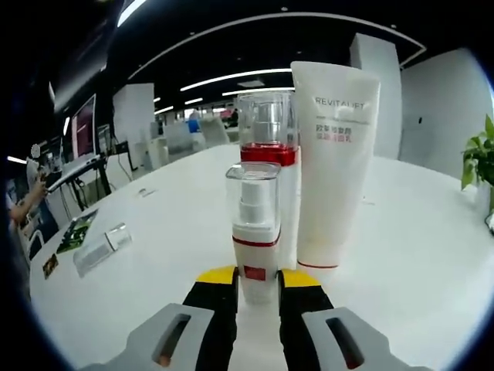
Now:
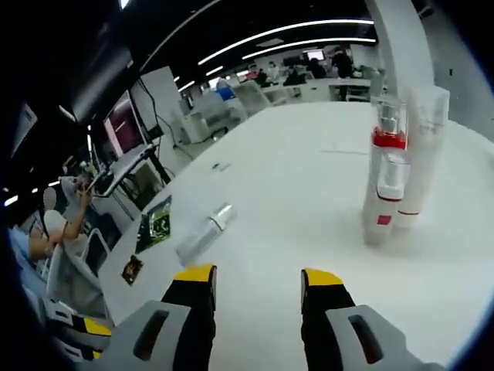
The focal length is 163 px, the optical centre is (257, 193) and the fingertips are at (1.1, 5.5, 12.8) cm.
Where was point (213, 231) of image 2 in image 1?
[104, 248]
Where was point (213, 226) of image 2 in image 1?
[105, 242]
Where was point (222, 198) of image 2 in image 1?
[129, 221]
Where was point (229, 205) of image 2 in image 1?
[124, 226]
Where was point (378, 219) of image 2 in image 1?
[246, 272]
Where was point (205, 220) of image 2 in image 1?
[102, 235]
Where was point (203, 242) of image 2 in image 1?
[94, 255]
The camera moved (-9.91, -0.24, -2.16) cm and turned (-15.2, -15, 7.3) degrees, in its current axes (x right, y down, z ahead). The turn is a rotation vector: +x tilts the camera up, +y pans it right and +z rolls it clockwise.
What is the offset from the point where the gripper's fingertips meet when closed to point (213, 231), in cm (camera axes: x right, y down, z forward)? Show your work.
Same point in image 1: (104, 248)
Lens distortion: too large to triangulate
Depth by eye ≈ 24.4 cm
Right of the camera ≈ -7.0 cm
Down from the camera ≈ 5.9 cm
Offset = (right, down, depth) - fingertips = (-7.0, 5.9, 24.4) - (1.1, 5.5, 12.8) = (-8.1, 0.4, 11.6) cm
If I closed now, would that point be between the fingertips? no
